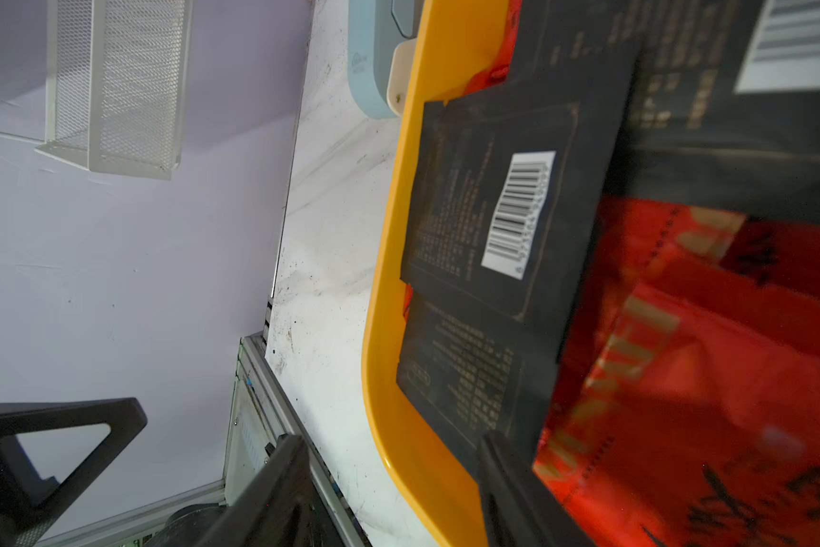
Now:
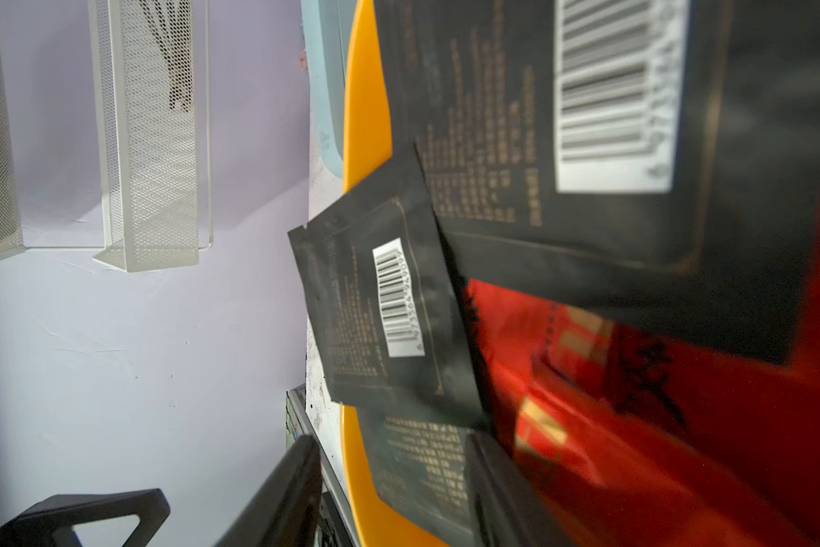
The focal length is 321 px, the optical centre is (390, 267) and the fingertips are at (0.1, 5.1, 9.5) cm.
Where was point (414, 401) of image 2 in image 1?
[486, 315]
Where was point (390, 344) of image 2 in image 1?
[488, 254]
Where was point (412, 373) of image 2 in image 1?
[498, 289]
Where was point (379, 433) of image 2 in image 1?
[426, 331]
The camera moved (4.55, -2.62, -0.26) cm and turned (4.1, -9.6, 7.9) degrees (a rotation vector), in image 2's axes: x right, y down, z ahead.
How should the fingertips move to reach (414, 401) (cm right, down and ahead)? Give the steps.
Same point in image 1: (486, 315)
Lens distortion: small
Corrected for the turn = (486, 315) rotated by (-4.1, 9.6, -7.9) degrees = (558, 324)
Disparity in x = 558 - 414 = 144 px
Pixels from centre = 558 - 390 = 168 px
Depth = (focal length * move right - pixels from centre * move ahead) / disparity = (321 * 4.55 - 168 * (-0.26)) / 144 = (1460.55 - (-43.68)) / 144 = 1504.23 / 144 = 10.4 cm
Right of the camera ≈ 0.8 cm
Down from the camera ≈ 4.1 cm
From the fingertips = (right, down, depth) - fingertips = (0.8, 4.1, 10.4) - (0.1, 5.1, 9.5) = (0.7, -1.0, 0.9) cm
Between the fingers? maybe
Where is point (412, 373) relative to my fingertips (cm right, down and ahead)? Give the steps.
Same point in image 1: (498, 289)
Lens distortion: small
Corrected for the turn = (498, 289) rotated by (-4.1, 9.6, -7.9) degrees = (567, 295)
Disparity in x = 567 - 412 = 155 px
Pixels from centre = 567 - 390 = 177 px
Depth = (focal length * move right - pixels from centre * move ahead) / disparity = (321 * 4.55 - 177 * (-0.26)) / 155 = (1460.55 - (-46.02)) / 155 = 1506.57 / 155 = 9.7 cm
Right of the camera ≈ 0.7 cm
Down from the camera ≈ 3.0 cm
From the fingertips = (right, down, depth) - fingertips = (0.7, 3.0, 9.7) - (0.1, 5.1, 9.5) = (0.6, -2.1, 0.2) cm
Between the fingers? maybe
